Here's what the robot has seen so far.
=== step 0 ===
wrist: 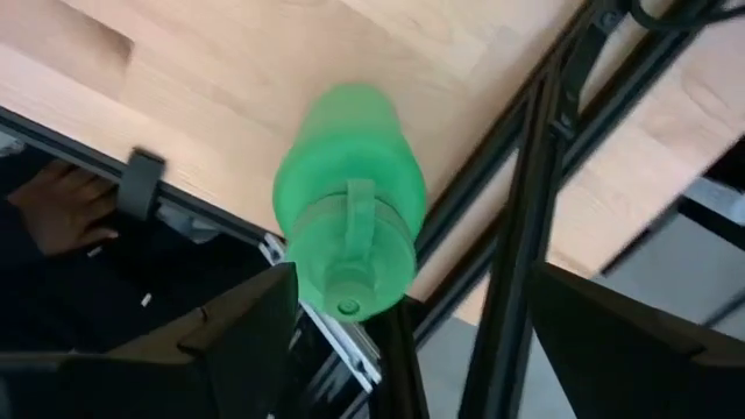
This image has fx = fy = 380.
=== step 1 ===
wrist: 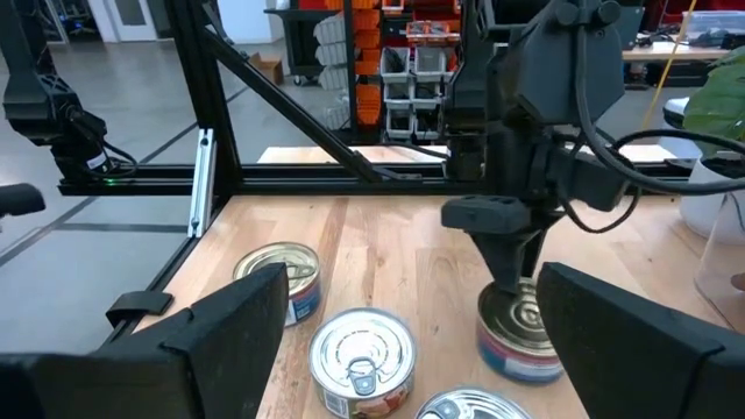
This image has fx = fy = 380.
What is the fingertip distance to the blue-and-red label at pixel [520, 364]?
The fingertips are 23.7 centimeters from the blue-and-red label at pixel [520, 364].
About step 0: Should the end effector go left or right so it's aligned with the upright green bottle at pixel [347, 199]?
left
